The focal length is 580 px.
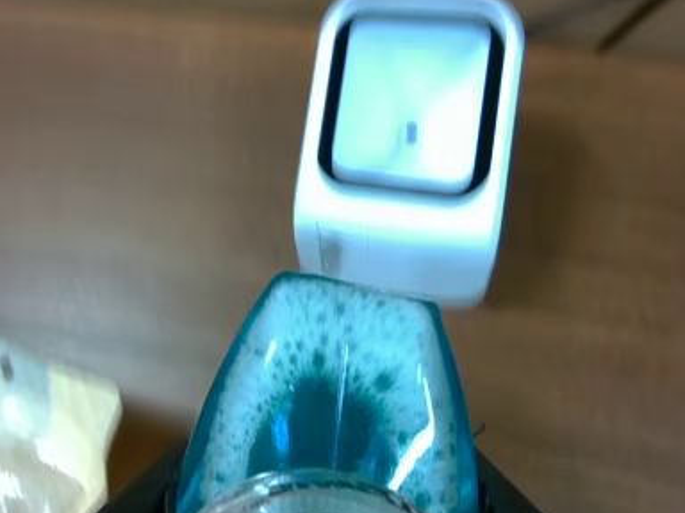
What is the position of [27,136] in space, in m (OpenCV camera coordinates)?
(-0.200, -0.077, 0.359)

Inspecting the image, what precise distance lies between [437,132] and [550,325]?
110 millimetres

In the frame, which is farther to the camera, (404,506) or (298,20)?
(298,20)

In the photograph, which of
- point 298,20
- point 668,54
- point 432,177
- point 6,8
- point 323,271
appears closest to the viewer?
point 432,177

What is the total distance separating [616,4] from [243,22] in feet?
0.740

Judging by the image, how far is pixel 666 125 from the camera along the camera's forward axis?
321 millimetres

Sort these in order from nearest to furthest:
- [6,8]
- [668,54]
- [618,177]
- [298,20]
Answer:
[618,177]
[668,54]
[298,20]
[6,8]

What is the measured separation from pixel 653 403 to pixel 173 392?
22.5 cm

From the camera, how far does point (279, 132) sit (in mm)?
342

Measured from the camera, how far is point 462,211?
24.1cm

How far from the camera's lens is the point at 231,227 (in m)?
0.320

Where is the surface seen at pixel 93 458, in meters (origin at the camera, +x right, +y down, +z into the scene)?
(-0.106, 0.086, 0.241)

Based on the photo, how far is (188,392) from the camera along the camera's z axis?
284 millimetres

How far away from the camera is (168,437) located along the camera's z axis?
27.6 centimetres

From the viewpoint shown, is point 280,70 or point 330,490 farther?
point 280,70

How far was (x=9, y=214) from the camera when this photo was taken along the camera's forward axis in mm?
336

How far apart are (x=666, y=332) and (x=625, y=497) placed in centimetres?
7.9

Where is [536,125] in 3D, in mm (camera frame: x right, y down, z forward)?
(109, -74, 328)

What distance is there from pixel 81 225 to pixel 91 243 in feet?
0.049

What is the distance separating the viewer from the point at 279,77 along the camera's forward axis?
0.359 m

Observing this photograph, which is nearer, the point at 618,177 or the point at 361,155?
the point at 361,155

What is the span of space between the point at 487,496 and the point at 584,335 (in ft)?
0.740

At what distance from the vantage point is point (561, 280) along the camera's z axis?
0.290 m
